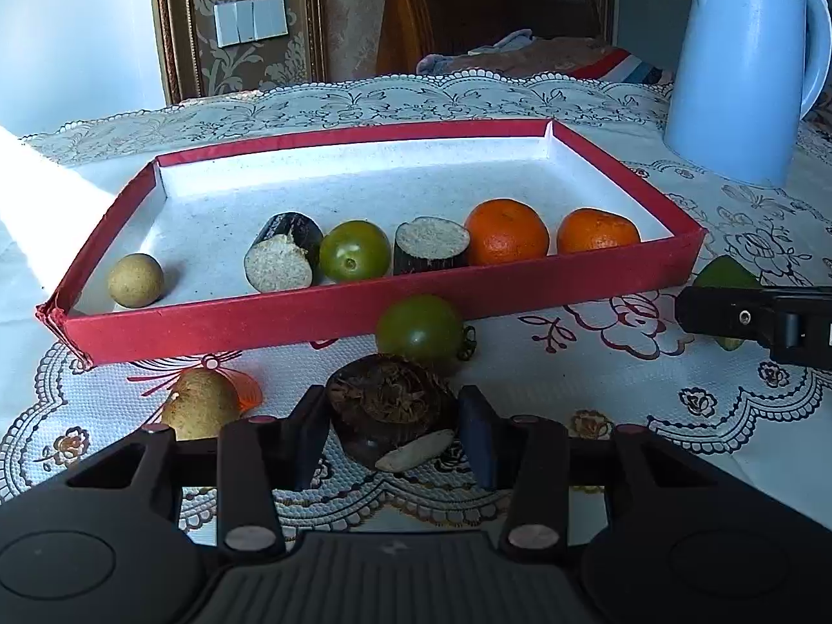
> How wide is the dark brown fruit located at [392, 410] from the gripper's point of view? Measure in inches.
Side to side, the width of the dark brown fruit located at [392, 410] is about 1.4 in.
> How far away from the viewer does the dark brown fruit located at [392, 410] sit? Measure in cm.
From where the picture was taken, the dark brown fruit located at [392, 410] is about 13.9 cm away.
